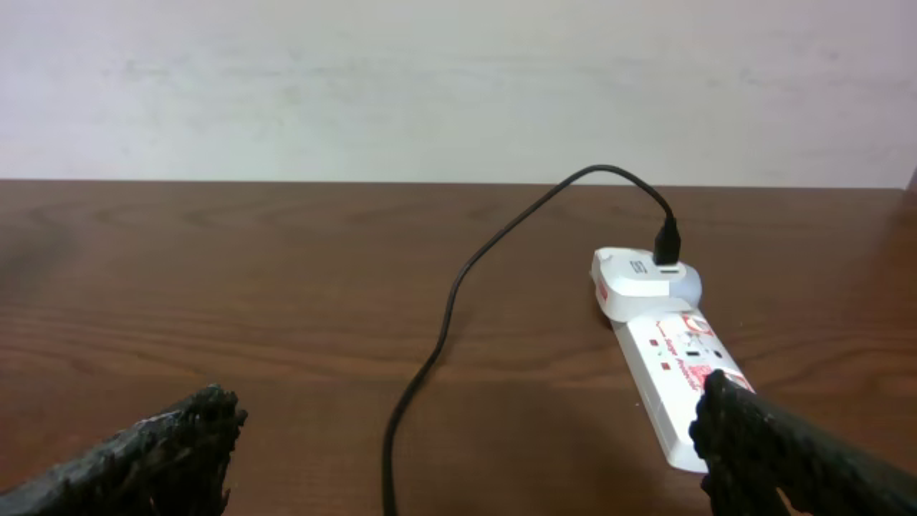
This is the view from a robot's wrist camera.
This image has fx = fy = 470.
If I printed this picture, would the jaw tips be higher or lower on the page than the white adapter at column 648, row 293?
The jaw tips are lower in the picture.
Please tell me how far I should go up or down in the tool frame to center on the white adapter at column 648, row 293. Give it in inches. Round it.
Move the gripper 3 inches down.
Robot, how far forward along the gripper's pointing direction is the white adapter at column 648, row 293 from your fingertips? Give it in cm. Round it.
Close to 20 centimeters.
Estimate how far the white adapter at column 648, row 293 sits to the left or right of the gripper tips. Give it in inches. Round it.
Looks like 5 inches to the right.
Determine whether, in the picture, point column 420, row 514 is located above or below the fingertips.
Point column 420, row 514 appears below the fingertips in the picture.
